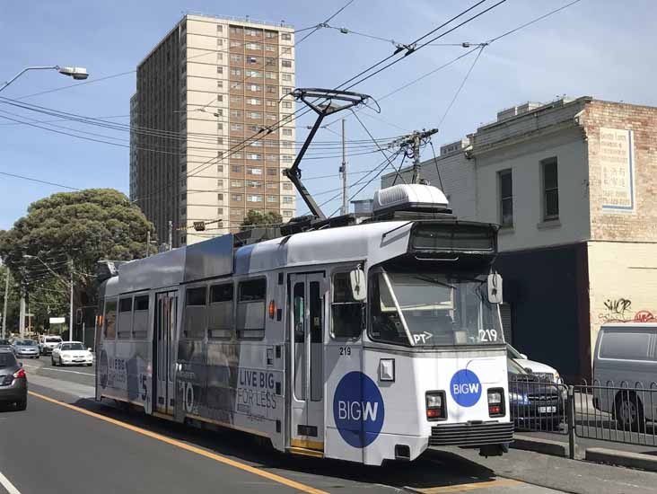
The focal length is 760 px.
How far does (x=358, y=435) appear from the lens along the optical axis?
8.97 meters

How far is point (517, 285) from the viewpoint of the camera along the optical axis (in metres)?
24.5

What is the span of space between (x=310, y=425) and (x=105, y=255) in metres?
50.4

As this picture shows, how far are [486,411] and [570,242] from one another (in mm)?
14896

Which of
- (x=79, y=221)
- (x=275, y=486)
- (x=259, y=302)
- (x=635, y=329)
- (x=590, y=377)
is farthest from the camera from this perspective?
(x=79, y=221)

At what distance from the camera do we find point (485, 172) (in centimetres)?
2628

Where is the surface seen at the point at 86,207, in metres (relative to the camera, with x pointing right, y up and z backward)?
(-18.41, 2.97, -58.03)

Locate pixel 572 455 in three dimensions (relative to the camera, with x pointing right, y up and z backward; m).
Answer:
(3.37, -2.89, -10.55)

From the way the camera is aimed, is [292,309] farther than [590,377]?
No

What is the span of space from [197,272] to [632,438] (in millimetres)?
7379

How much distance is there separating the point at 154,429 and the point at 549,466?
778cm

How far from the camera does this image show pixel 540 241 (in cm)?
2383

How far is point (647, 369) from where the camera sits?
13.7 meters

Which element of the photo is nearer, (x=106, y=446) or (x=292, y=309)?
(x=292, y=309)

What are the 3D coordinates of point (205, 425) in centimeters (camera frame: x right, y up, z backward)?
(-205, -296, -1269)

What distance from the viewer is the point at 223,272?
1205cm

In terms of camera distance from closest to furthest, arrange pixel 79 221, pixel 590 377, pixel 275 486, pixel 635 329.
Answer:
pixel 275 486
pixel 635 329
pixel 590 377
pixel 79 221

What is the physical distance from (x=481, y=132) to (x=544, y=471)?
18.1 meters

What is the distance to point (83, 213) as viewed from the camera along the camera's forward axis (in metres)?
57.9

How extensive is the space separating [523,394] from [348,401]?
4.15 metres

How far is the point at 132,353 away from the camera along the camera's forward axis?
53.1 feet

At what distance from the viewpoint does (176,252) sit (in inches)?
560

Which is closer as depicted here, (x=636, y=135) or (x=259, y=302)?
(x=259, y=302)
